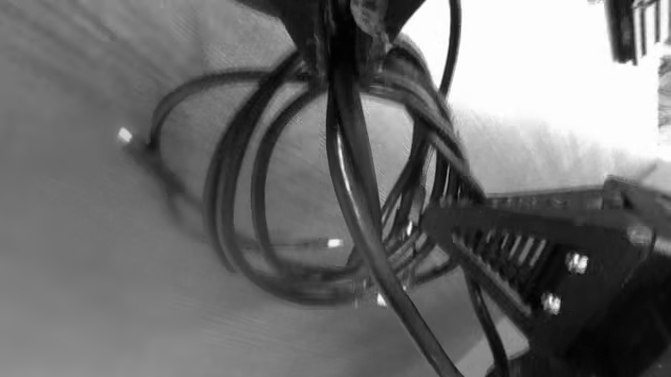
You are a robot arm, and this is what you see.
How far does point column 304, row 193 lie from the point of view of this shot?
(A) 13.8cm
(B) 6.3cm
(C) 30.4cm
(C)
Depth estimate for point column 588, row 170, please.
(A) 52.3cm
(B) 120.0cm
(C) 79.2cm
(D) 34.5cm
(A)
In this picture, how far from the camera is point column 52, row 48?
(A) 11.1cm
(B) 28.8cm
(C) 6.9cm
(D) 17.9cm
(D)
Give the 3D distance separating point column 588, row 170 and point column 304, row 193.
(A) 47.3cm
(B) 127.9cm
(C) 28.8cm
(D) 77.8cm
(A)
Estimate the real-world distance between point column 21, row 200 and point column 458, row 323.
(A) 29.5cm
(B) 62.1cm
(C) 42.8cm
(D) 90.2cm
(B)
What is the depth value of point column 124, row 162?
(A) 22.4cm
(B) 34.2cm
(A)
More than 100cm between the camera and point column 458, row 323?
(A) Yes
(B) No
(B)
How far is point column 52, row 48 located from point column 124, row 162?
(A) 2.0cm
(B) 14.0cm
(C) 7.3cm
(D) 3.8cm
(C)
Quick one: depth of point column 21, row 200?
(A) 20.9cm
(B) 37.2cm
(A)
